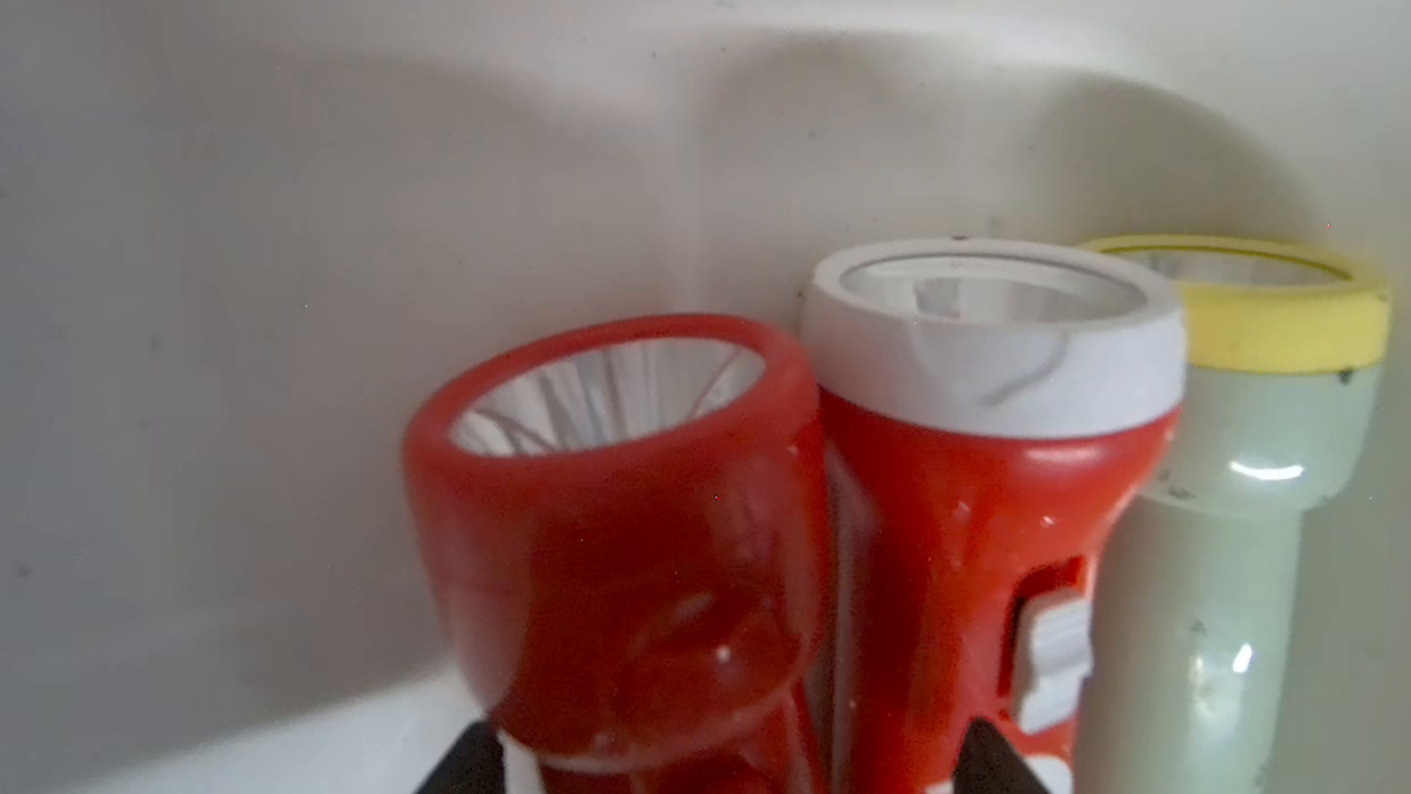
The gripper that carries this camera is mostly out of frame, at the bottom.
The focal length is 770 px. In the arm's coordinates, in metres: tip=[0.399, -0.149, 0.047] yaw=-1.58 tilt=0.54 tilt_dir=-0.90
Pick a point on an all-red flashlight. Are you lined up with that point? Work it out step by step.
All-red flashlight: at (619, 526)
Going straight down, the gripper lands at: (725, 752)
Error right in the picture ≈ -0.017 m
Error up in the picture ≈ 0.036 m
Picture right, in the arm's axes = (cos(yaw), sin(yaw)) = (cos(-1.58), sin(-1.58)) = (-0.009, -1.000)
Picture up, in the arm's axes = (-sin(yaw), cos(yaw)) = (1.000, -0.009)
Move = error right * picture right + error up * picture up = -0.017 * (-0.009, -1.000) + 0.036 * (1.000, -0.009) = (0.036, 0.017) m
New position = tip + move = (0.399, -0.149) + (0.036, 0.017) = (0.435, -0.132) m
Distance to move = sqrt(0.036^2 + 0.017^2) = 0.040 m
Lined up (within 0.02 m)? 0.040 >= 0.02, so no
